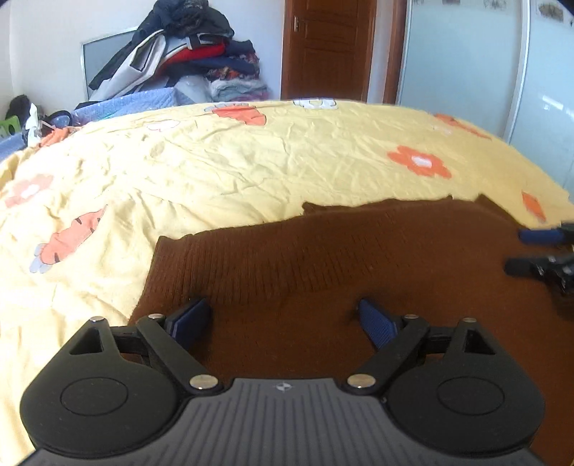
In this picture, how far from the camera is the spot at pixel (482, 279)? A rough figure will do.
0.15 m
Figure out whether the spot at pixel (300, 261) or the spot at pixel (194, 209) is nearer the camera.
the spot at pixel (300, 261)
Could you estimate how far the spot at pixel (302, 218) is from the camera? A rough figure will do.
0.20 m
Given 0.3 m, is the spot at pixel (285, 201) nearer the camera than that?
yes
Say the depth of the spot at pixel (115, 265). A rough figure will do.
0.17 m
